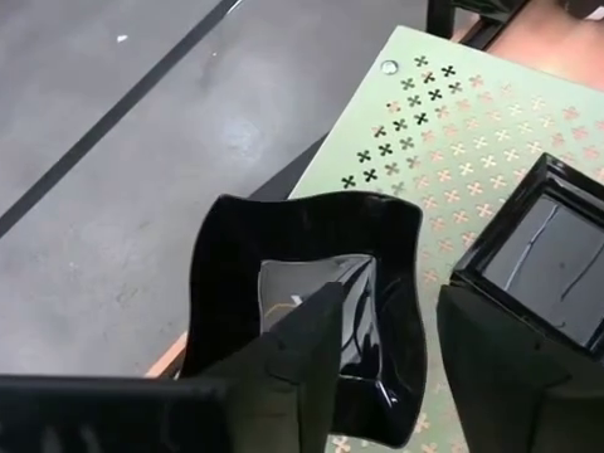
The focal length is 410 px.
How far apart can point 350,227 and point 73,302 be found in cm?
136.1

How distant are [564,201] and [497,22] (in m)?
0.288

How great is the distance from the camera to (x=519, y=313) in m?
0.143

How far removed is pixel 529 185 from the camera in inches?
6.22

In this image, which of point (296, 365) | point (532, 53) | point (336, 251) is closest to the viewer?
point (296, 365)

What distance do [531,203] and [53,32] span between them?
2130 mm

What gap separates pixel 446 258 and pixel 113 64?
1784 mm

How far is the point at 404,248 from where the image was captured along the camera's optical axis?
15.1 centimetres

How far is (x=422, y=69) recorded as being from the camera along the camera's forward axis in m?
0.213

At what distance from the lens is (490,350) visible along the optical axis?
0.229ft

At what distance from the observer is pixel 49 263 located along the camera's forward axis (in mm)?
1370

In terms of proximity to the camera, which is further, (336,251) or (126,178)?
(126,178)

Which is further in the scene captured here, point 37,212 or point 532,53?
point 37,212

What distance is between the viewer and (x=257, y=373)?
0.203 ft

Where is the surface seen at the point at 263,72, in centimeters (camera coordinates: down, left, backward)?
(-54.3, 13.1, -145.8)

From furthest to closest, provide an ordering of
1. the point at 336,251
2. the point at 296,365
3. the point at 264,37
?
1. the point at 264,37
2. the point at 336,251
3. the point at 296,365

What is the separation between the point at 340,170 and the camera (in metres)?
0.204

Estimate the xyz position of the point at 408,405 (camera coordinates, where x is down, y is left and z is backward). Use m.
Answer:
(0.061, -0.036, -0.134)

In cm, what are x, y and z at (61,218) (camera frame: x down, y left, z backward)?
(-2.7, 78.9, -142.4)

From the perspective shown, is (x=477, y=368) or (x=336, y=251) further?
(x=336, y=251)

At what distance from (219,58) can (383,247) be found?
1.541 meters

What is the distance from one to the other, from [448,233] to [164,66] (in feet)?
5.337

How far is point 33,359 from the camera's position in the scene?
4.137ft
